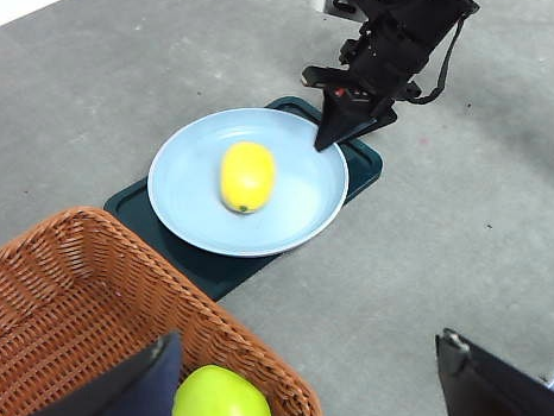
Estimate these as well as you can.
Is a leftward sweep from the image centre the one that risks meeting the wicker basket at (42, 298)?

yes

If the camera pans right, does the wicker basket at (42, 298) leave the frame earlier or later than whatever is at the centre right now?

earlier

